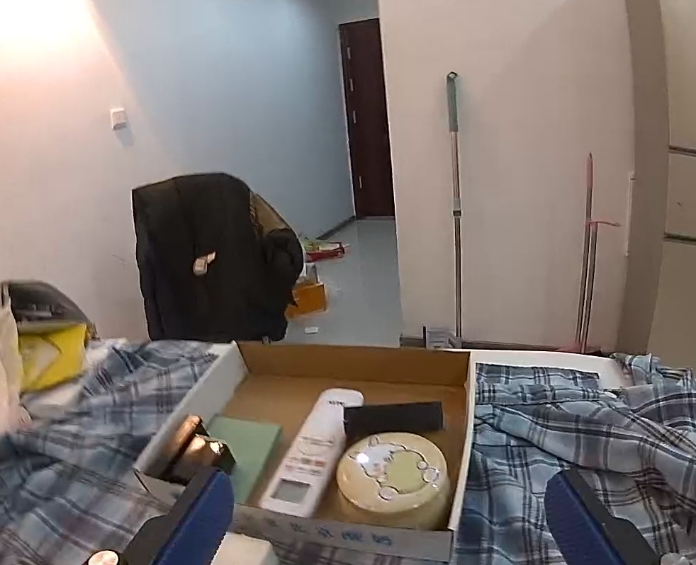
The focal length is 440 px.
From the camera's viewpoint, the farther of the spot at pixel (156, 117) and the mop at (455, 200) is the spot at pixel (156, 117).
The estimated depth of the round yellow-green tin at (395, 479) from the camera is 0.24 m.
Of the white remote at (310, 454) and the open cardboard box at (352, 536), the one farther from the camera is the white remote.
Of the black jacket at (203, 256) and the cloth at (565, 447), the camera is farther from the black jacket.
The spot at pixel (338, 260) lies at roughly 3.39 m from the camera.
